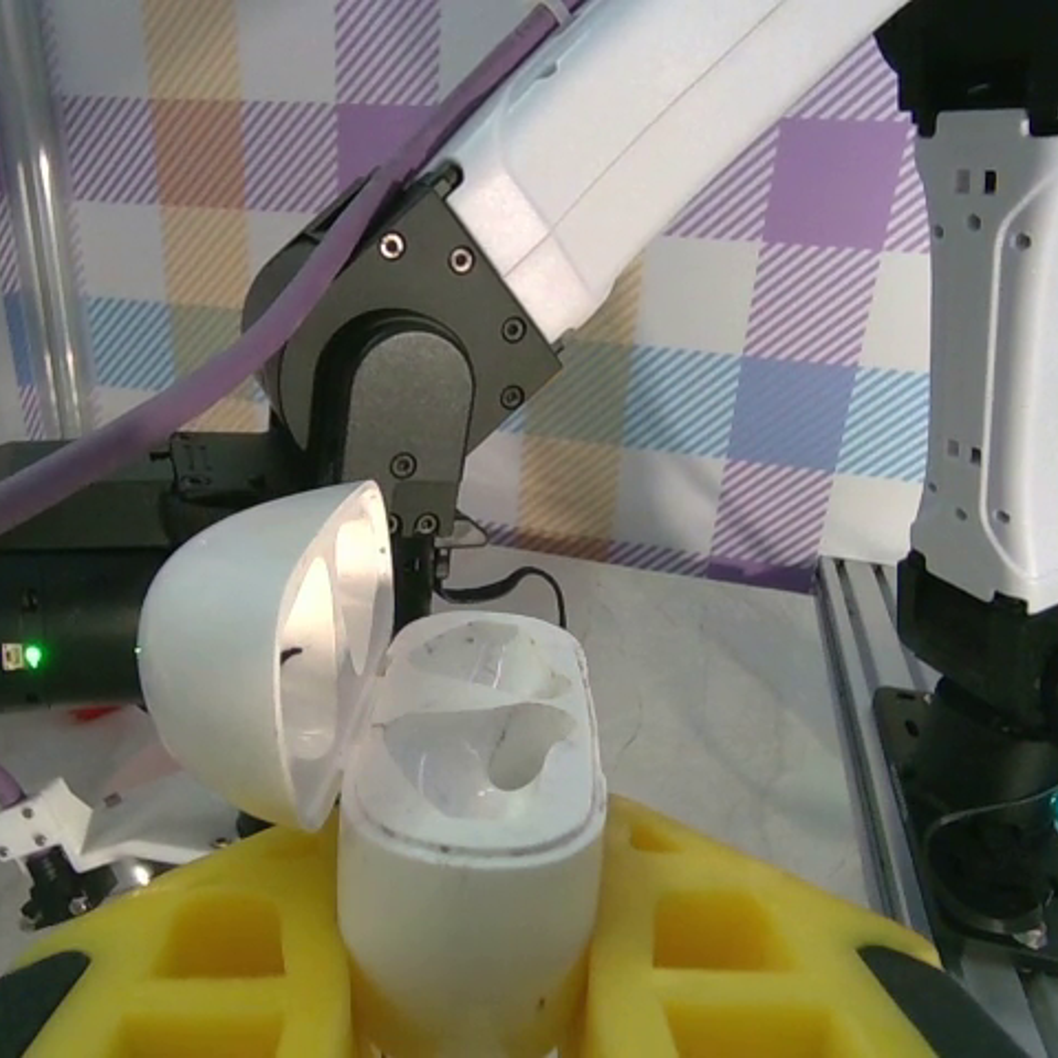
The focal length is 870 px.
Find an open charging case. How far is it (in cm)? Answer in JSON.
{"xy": [474, 860], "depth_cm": 5.6}
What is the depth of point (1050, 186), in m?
0.276
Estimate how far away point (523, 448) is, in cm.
77.8
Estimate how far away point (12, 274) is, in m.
0.808
